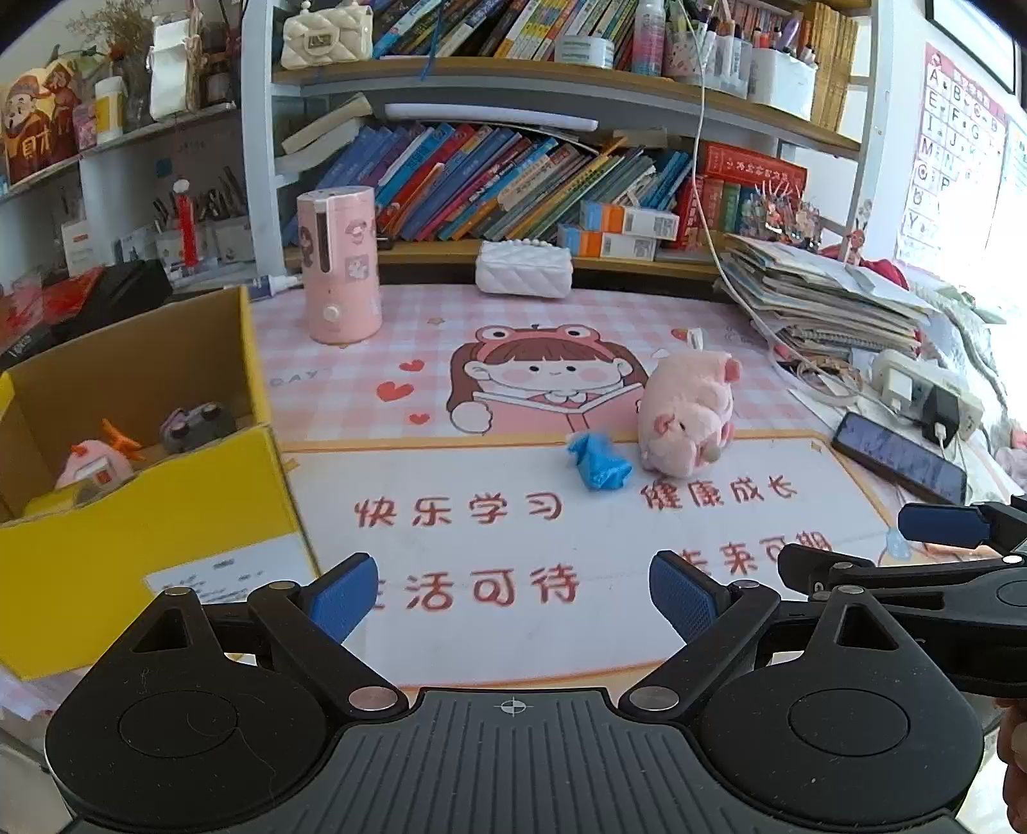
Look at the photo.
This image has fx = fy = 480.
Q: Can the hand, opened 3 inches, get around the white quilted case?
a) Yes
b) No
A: b) No
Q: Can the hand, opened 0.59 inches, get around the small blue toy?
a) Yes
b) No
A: b) No
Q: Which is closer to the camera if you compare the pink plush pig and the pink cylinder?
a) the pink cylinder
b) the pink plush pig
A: b) the pink plush pig
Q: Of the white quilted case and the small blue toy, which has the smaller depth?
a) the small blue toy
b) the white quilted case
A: a) the small blue toy
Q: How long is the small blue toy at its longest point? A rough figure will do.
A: 2 inches
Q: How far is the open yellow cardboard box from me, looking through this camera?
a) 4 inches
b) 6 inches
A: b) 6 inches
